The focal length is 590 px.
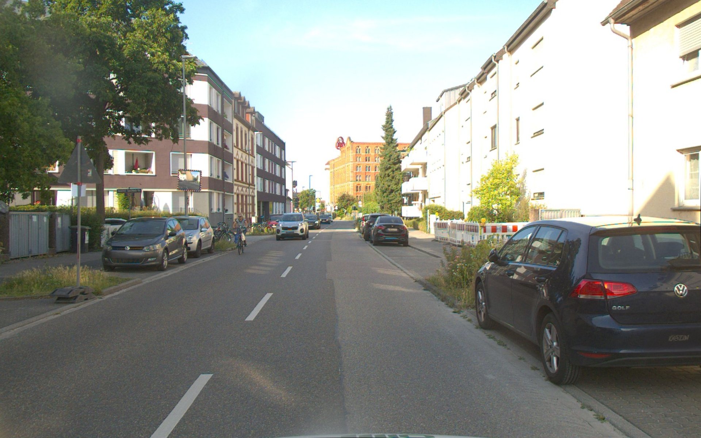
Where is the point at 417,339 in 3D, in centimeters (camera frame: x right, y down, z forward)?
(76, 146, 729)

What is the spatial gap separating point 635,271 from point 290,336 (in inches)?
164

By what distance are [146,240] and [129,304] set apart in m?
6.08

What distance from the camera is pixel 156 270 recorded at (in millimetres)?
16673

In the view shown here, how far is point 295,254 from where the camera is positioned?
22456 millimetres

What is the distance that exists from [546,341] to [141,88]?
26.5 m

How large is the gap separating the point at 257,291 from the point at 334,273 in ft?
12.2

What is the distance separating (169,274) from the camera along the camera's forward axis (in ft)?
52.2

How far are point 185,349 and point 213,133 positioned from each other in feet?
152

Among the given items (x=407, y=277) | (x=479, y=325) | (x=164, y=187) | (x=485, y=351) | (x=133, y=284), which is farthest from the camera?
(x=164, y=187)

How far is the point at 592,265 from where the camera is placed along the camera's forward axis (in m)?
5.05

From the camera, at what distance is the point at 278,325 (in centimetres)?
823

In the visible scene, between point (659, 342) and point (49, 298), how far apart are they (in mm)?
9342

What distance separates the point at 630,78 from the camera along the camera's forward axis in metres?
15.4

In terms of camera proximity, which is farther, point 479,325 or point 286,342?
point 479,325

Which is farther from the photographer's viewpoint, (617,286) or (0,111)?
(0,111)

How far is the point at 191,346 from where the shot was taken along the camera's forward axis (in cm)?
692

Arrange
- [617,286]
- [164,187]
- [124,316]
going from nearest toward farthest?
1. [617,286]
2. [124,316]
3. [164,187]

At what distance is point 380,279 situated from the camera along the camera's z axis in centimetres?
1417

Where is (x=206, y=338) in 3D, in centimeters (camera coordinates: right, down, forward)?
(-186, 146, 732)

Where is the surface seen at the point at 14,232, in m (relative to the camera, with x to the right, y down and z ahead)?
(-11.53, 0.55, 19.88)

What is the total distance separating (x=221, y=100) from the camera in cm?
5459

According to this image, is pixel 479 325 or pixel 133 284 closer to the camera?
pixel 479 325
